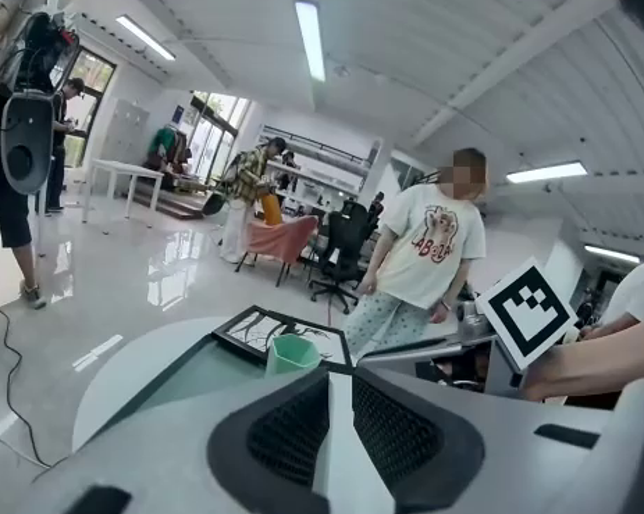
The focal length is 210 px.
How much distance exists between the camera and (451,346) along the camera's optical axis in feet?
0.466

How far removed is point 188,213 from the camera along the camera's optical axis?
11.145 feet

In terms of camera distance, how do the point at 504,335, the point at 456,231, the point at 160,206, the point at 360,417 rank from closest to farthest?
the point at 360,417 < the point at 504,335 < the point at 456,231 < the point at 160,206

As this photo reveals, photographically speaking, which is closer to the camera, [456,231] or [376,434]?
[376,434]

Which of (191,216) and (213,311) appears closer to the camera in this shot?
(213,311)

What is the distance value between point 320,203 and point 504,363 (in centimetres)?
333.2

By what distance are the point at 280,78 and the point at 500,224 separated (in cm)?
545.0

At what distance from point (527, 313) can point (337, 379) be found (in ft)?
1.113

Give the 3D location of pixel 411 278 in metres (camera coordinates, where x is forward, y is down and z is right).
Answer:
(0.938, 0.101, 0.420)

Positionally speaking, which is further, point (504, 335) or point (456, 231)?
point (456, 231)

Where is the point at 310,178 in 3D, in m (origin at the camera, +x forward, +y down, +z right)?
(3.224, -1.240, -0.185)

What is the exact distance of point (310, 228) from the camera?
222.3 cm

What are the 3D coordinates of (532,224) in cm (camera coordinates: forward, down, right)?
(322.6, -75.6, 442.0)

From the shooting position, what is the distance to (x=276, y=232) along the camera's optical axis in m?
2.130

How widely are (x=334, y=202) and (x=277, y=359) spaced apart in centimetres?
323.9

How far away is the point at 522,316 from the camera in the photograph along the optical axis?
4.40 inches

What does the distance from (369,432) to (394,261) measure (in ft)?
3.135

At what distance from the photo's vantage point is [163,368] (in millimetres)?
232

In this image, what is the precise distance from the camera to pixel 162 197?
3.388 meters

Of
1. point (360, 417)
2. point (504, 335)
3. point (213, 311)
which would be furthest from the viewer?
point (213, 311)

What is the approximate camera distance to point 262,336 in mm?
375

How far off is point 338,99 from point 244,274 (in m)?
3.110

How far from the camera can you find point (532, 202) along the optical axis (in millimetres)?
2858
